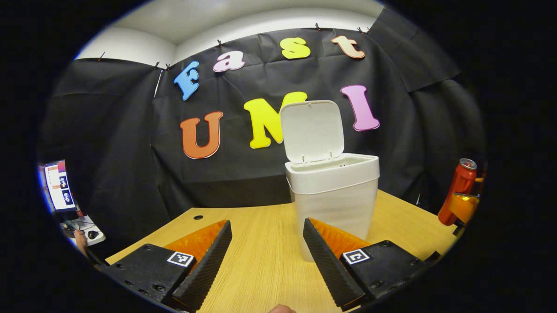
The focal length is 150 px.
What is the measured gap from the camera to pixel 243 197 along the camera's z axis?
28.84 inches

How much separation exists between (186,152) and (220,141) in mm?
239

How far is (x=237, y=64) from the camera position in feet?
2.543

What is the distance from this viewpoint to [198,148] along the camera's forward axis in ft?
2.533

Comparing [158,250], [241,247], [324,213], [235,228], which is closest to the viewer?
[158,250]

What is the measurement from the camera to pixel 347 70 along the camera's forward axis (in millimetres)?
727

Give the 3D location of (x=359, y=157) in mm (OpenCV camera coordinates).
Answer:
(200, 1, 332)

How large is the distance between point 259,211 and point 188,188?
1.539 ft

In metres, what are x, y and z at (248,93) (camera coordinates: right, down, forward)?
(-0.163, -0.410, 0.771)

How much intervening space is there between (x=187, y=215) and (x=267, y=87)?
2.966 feet

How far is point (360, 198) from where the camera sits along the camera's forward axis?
247 millimetres

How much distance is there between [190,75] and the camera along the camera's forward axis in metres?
0.770

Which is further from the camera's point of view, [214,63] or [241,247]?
[214,63]

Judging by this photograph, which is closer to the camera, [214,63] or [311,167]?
[311,167]

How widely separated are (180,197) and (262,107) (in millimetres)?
807

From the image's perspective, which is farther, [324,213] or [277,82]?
[277,82]

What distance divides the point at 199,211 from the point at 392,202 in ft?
3.092

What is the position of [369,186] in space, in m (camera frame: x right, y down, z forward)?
(0.176, 0.062, 0.246)

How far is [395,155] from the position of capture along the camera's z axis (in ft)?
2.111

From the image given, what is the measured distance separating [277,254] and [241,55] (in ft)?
3.917

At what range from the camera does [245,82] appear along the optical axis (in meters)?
0.766

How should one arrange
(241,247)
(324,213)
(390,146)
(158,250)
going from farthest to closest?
(390,146) → (241,247) → (324,213) → (158,250)

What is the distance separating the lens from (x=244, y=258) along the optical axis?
31.3 cm
